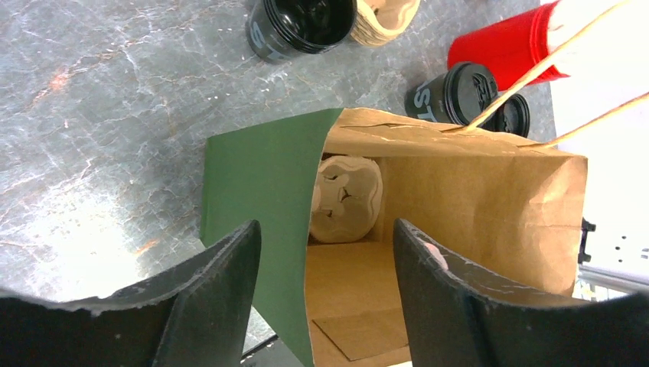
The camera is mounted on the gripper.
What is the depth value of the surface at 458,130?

16.5 centimetres.

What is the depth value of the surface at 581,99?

70.9 centimetres.

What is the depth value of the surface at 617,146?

69.1 centimetres.

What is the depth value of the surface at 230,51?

36.5 centimetres.

